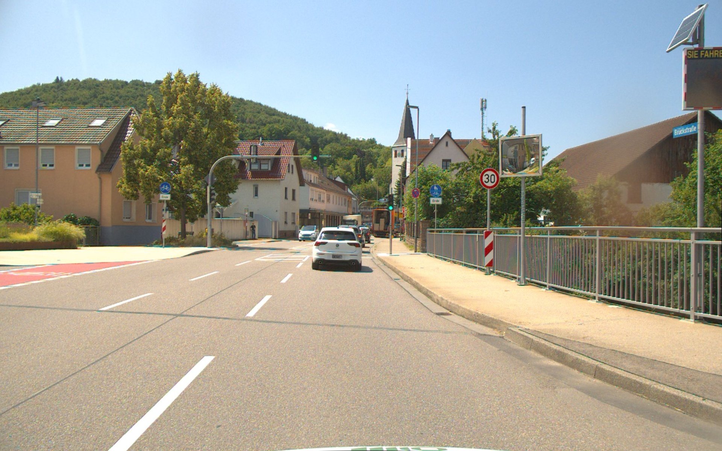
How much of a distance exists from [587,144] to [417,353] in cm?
5990

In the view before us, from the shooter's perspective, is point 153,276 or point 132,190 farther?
point 132,190

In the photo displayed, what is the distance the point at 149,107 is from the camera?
39.5 m

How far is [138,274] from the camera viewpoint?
1727 centimetres

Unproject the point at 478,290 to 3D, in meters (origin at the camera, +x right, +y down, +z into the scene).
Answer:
(2.39, 1.41, 13.03)

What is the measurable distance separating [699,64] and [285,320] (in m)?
7.10

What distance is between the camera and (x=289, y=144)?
3028 inches

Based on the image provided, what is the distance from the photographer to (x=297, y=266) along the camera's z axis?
2230 cm

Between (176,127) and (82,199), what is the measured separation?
923cm

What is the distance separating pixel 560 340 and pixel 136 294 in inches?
351

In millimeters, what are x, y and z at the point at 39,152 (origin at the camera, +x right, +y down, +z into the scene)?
(-22764, -4606, 42186)

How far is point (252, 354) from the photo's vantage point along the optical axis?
279 inches

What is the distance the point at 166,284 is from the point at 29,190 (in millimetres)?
33438

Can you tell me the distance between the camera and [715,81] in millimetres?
8624

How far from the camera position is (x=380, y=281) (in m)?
16.9

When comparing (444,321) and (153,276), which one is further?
(153,276)

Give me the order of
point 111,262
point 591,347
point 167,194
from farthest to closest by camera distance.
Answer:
point 167,194 > point 111,262 > point 591,347

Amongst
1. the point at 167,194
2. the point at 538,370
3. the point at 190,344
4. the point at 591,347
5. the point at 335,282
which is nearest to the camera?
the point at 538,370

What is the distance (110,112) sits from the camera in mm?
45442

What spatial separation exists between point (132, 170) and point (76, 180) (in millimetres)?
8133

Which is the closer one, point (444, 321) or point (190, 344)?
point (190, 344)

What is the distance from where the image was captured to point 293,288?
47.7 ft

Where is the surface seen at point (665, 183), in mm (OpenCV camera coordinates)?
(21697, -2672, 44186)
